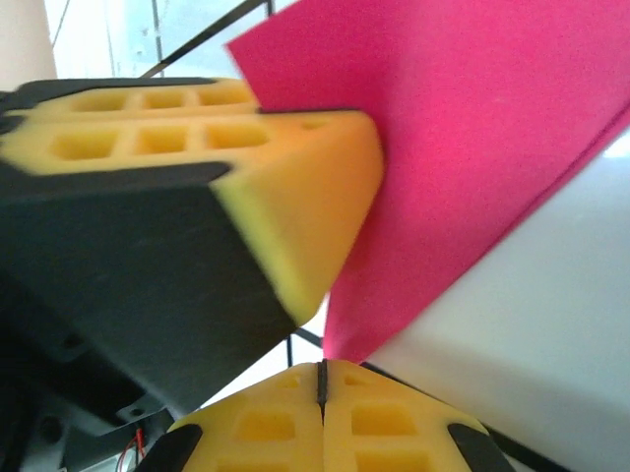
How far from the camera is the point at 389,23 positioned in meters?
0.07

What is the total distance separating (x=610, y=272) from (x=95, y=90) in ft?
0.32

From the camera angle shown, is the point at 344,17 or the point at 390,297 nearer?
the point at 344,17

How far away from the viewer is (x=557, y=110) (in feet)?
0.19

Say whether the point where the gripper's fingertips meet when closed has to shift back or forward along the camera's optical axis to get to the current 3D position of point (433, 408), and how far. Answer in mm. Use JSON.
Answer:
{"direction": "back", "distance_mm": 26}

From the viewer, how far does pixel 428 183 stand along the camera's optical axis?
7.6cm

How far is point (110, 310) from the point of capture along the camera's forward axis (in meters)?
0.06

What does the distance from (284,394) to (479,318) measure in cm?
4.0

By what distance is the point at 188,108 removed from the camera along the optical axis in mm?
74

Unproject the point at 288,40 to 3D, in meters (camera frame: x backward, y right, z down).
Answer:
(-0.066, -0.004, -0.034)

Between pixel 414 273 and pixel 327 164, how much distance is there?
0.03m

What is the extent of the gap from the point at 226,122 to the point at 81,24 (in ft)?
1.14

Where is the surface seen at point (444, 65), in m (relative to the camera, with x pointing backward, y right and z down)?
(-0.068, 0.023, -0.031)

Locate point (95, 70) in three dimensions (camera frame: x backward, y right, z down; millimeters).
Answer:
(-303, -172, -134)

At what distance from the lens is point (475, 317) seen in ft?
0.24

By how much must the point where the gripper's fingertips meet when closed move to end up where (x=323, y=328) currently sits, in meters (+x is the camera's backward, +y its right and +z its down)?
(-0.019, 0.000, -0.009)

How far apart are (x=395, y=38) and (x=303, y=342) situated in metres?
0.09

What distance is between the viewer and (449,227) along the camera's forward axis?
0.07 m

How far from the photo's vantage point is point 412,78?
0.237 feet

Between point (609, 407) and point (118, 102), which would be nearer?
point (609, 407)

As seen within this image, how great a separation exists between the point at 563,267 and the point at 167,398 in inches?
2.91

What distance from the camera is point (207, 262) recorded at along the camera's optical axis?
2.31 inches

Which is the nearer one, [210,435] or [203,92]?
[210,435]

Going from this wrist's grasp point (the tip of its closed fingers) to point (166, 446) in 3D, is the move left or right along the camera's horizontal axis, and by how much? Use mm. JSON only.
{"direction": "left", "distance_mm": 24}

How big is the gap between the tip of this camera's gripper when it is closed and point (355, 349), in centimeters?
1.3
